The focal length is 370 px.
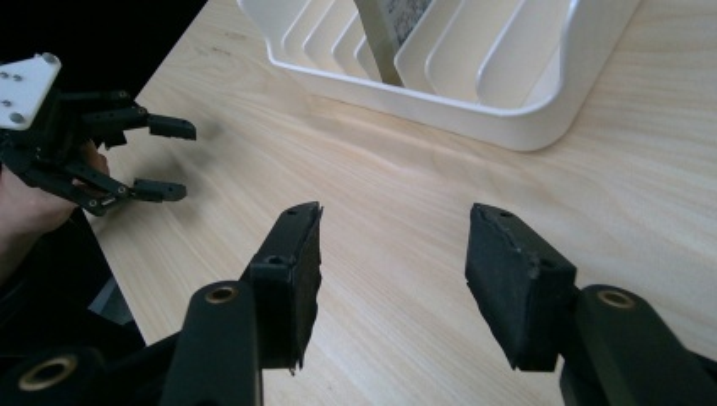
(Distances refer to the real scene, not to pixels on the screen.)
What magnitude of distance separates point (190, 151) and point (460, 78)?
0.994ft

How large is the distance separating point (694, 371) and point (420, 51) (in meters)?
0.185

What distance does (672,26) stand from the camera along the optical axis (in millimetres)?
193

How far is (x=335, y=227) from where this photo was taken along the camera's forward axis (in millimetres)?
255

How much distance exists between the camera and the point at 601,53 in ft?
0.596

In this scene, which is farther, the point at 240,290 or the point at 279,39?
the point at 279,39

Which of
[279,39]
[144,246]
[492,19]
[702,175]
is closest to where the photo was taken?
[702,175]

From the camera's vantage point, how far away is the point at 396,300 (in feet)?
0.696

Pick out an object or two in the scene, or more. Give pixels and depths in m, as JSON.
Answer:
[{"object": "tray", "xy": [541, 127], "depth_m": 0.175}]

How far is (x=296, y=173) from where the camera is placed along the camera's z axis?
0.296m

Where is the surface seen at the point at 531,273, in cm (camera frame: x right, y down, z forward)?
(3.3, 1.3, 6.9)

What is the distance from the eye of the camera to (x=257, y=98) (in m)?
0.366

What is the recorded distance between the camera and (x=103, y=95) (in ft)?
1.057

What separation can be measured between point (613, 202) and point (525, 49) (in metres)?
0.088

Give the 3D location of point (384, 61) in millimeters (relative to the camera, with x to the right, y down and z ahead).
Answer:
(15, -77, 201)

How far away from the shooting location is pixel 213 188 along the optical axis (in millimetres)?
347

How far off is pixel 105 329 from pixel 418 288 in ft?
1.536

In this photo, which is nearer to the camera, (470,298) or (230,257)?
(470,298)
